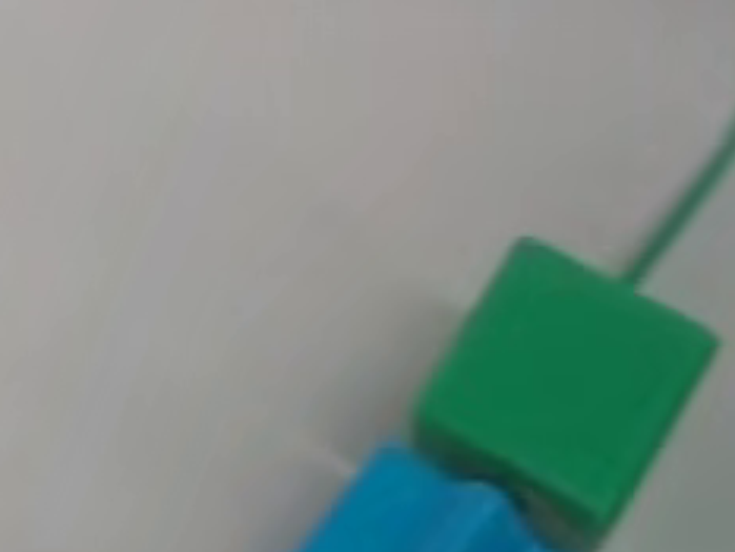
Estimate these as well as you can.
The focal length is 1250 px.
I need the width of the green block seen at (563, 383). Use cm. 2.8 centimetres
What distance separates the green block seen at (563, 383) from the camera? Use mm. 156 millimetres
